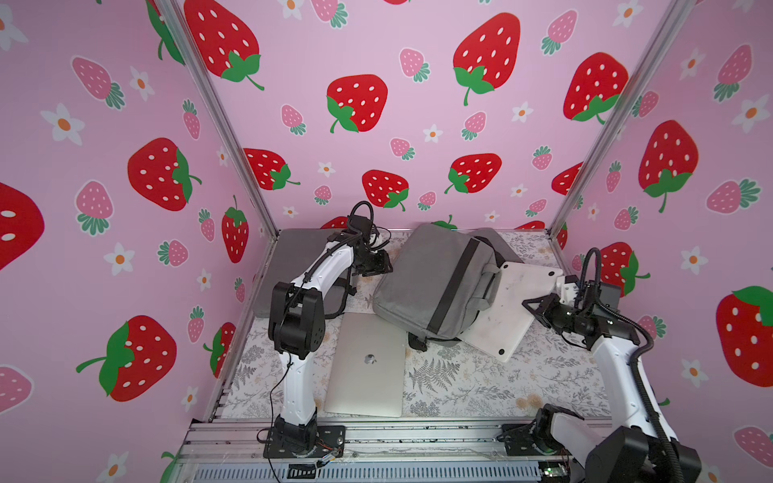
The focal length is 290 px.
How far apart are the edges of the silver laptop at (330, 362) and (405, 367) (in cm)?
23.2
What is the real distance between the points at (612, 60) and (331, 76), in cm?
77.5
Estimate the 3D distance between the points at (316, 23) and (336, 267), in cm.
61.8
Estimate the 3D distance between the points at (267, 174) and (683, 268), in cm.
125.1
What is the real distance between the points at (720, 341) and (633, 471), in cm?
44.1
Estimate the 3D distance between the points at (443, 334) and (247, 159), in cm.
87.5
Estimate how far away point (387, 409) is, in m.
0.80
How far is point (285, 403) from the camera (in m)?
0.63
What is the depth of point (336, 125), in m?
0.94
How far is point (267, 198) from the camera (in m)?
1.14
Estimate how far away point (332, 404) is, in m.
0.83
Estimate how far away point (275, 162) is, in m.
1.03
